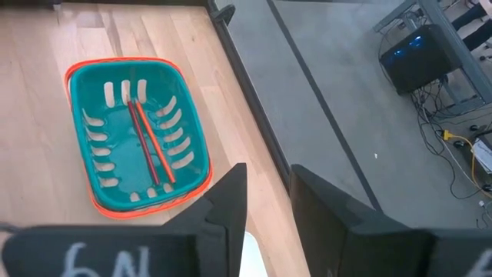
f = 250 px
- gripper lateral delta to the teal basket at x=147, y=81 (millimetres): left 180
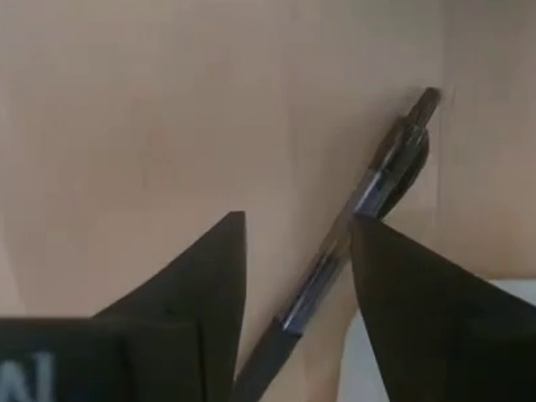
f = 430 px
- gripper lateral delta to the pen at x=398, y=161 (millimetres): right 34
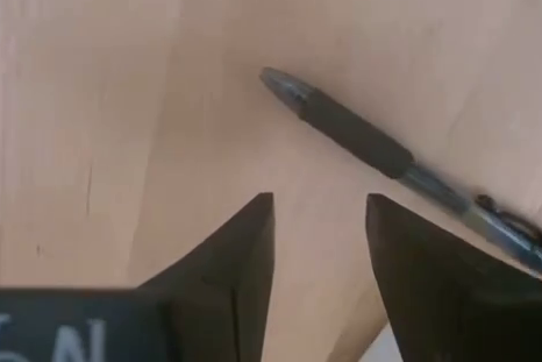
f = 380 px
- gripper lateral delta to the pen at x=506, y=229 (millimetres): right 73
